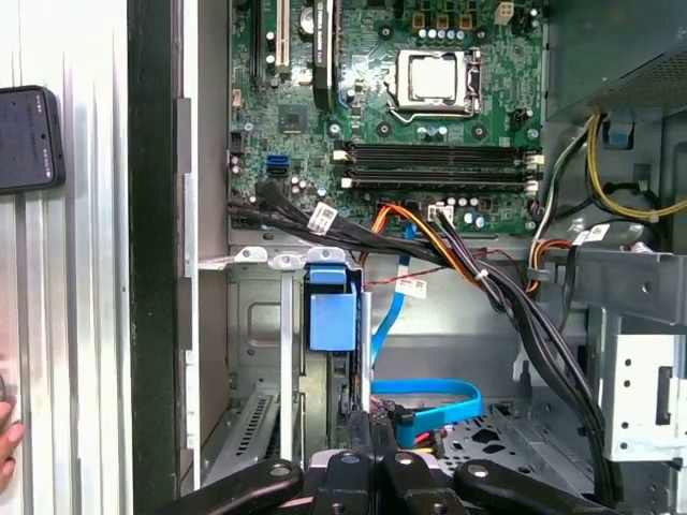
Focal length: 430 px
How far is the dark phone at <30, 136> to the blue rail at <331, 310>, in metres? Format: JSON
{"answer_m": 0.297}
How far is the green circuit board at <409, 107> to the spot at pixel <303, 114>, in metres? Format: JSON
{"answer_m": 0.082}
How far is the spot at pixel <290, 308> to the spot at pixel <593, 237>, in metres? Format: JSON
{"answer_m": 0.196}
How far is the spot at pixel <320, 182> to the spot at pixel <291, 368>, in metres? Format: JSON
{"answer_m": 0.172}
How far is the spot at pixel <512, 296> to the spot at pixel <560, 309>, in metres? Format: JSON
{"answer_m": 0.035}
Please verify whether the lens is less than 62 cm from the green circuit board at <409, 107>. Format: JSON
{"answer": true}
